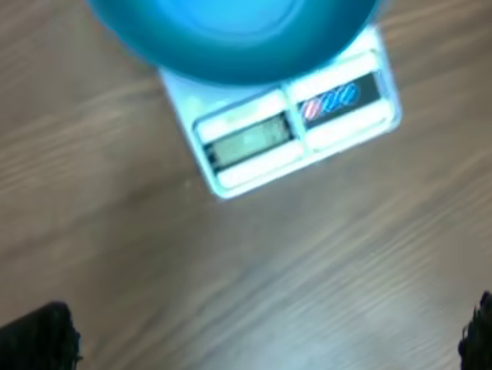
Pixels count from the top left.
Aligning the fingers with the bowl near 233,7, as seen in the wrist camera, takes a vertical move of 5.4 centimetres up.
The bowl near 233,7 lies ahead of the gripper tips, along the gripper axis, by 22.5 centimetres.
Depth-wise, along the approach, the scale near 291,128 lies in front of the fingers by 21.8 centimetres.
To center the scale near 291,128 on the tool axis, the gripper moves 0.9 centimetres to the right and 2.8 centimetres down.
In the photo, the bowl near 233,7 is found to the left of the gripper.
